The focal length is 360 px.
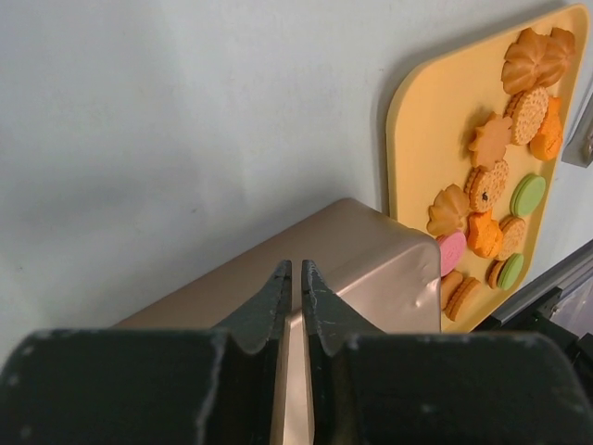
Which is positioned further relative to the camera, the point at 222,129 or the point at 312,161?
the point at 312,161

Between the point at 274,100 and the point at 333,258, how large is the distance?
7.9 cm

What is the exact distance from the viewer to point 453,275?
0.333 metres

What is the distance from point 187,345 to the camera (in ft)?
0.111

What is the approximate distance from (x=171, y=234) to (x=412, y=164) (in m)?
0.160

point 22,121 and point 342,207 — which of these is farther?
point 342,207

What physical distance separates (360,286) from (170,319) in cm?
8.7

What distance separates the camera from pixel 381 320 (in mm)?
178

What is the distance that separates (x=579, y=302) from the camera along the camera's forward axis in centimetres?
71.4

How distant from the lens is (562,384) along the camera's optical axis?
32mm

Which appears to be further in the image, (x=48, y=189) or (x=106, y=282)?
(x=106, y=282)

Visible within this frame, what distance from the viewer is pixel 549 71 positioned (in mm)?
274

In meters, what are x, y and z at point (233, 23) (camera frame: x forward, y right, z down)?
(0.146, -0.027, -0.082)

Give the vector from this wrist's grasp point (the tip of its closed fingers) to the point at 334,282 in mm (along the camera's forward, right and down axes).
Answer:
(7, 17, 7)

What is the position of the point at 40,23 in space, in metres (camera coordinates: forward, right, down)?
(0.113, -0.082, -0.064)

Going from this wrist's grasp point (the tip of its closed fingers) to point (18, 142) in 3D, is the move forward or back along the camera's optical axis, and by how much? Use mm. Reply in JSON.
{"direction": "back", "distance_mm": 28}

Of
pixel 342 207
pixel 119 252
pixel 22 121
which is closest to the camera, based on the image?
pixel 22 121

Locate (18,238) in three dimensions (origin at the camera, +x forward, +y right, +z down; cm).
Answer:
(13.3, -10.4, 0.5)

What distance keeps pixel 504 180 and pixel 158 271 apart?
281mm

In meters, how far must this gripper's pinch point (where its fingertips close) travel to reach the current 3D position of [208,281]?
0.054

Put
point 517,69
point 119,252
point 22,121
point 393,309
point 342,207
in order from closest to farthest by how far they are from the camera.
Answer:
1. point 22,121
2. point 119,252
3. point 393,309
4. point 342,207
5. point 517,69

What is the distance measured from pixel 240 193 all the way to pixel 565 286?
25.13 inches

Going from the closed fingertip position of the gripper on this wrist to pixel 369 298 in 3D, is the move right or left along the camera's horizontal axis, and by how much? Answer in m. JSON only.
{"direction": "right", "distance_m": 0.034}

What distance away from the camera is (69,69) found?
0.122 metres

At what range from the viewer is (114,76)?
0.130 meters

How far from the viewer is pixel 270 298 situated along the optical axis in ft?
0.331

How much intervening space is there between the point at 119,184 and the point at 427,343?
0.143 meters
